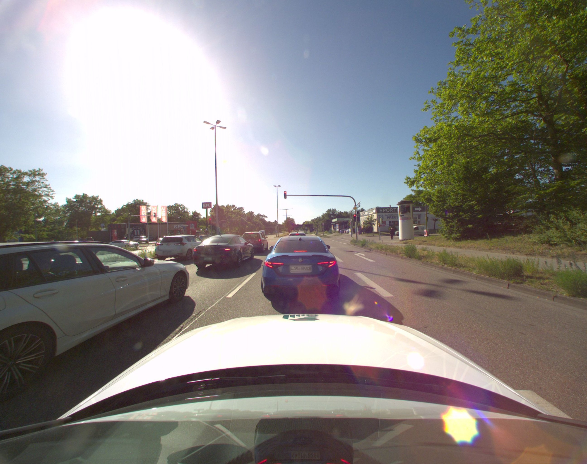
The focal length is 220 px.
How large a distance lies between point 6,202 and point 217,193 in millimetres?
18055

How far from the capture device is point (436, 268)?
341 inches

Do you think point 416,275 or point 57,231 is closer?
point 416,275

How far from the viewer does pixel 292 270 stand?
4.68 m

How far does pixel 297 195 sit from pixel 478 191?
52.9ft

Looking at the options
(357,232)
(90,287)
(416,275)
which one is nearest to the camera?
(90,287)

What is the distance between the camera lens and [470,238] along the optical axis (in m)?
14.4

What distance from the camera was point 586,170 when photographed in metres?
9.84

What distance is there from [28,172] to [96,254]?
30.2 meters

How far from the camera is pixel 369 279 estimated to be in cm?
681

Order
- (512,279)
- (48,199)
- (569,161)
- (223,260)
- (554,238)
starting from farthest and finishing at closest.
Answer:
(48,199)
(569,161)
(554,238)
(223,260)
(512,279)

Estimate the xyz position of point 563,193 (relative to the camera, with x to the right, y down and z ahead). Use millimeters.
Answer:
(12042, -1653, 9936)

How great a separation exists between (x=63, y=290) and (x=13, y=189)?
99.8ft

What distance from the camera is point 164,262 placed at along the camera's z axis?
4707 mm

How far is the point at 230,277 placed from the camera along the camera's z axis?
7.39 metres

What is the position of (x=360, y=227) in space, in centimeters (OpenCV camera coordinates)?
(1590, -90, 5542)

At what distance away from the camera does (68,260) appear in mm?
4113

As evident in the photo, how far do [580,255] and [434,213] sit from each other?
8682 millimetres

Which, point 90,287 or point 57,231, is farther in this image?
point 57,231

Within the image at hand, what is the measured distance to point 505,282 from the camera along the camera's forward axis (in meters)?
5.85

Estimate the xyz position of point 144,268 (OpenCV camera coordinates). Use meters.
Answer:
(-2.75, 0.67, 3.96)

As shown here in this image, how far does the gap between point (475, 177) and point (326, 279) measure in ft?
51.7

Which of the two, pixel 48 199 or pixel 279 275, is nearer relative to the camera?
pixel 279 275
